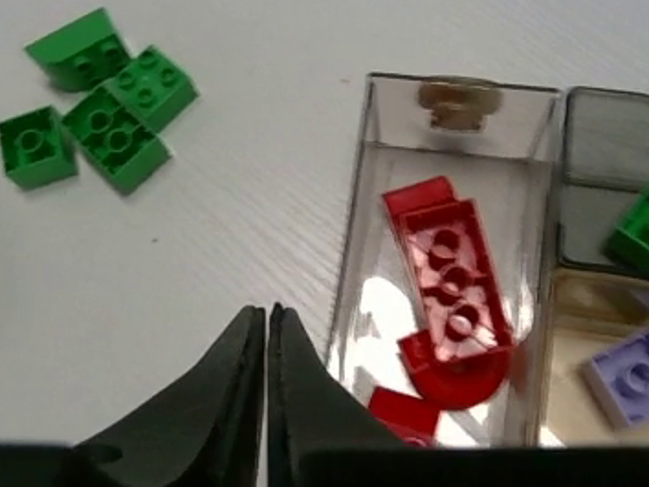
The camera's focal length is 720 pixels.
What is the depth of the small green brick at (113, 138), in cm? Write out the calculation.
Physical size ≈ 5.3 cm
Edges: (79, 104), (149, 174)
Apparent size = √((149 - 79)² + (174 - 104)²) = 99 px
Depth = focal length × physical size / apparent size = 720 × 5.3 / 99 = 38.5 cm
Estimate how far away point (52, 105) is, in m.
0.397
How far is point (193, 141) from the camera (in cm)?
37.9
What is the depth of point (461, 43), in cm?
37.7
